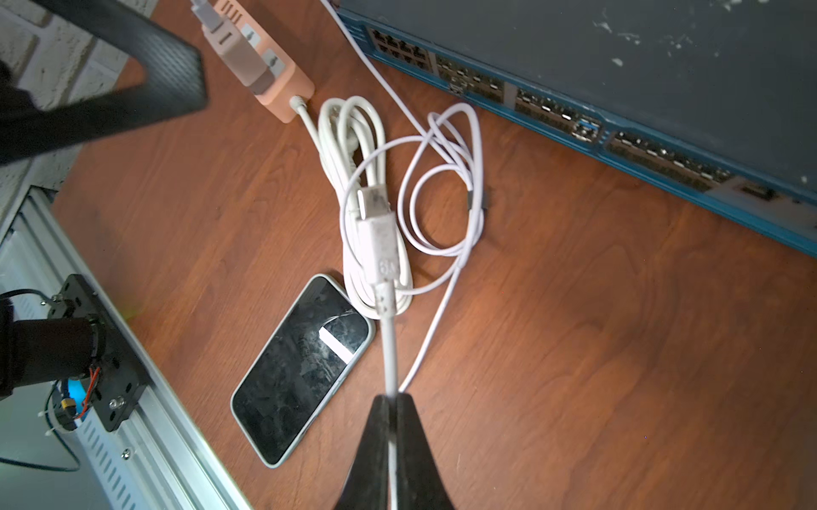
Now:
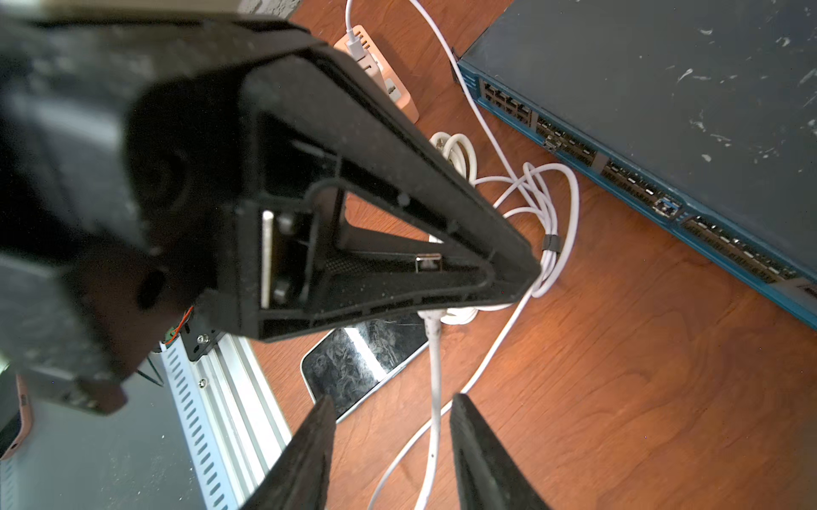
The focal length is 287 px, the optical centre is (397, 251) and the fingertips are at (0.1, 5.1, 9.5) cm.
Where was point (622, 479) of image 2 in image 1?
[591, 445]
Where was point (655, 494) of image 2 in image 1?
[627, 453]
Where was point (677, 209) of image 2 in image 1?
[597, 129]
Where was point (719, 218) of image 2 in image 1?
[642, 128]
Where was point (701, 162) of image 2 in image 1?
[613, 69]
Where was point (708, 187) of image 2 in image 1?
[625, 96]
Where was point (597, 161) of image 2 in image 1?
[507, 94]
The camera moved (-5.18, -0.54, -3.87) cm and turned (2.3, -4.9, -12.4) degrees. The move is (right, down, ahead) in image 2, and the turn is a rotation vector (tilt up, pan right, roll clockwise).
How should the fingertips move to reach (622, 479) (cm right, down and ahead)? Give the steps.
In image 1: (591, 445)
Lens distortion: small
Corrected for the turn = (591, 445) rotated by (-2.3, 4.9, 12.4) degrees = (583, 518)
Shift in x = 583 - 622 = -39 px
Pixels from centre = 583 - 397 = 186 px
Depth = (focal length * move right - pixels from centre * move ahead) / shift = (287 * (-5.18) - 186 * (-3.87)) / (-39) = (-1486.66 - (-719.82)) / (-39) = -766.84 / (-39) = 19.7 cm
Right of the camera ~ 15.6 cm
Down from the camera ~ 14.7 cm
From the fingertips = (right, down, depth) - fingertips = (15.6, 14.7, 19.7) - (0.1, 5.1, 9.5) = (15.5, 9.6, 10.2) cm
Between the fingers? no
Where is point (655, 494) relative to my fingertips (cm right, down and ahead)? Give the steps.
In image 1: (627, 453)
Lens distortion: small, but non-square pixels can throw off triangulation
Estimated depth ~ 19.8 cm
Right of the camera ~ 17.9 cm
Down from the camera ~ 15.7 cm
From the fingertips = (right, down, depth) - fingertips = (17.9, 15.7, 19.8) - (0.1, 5.1, 9.5) = (17.8, 10.6, 10.3) cm
Between the fingers? no
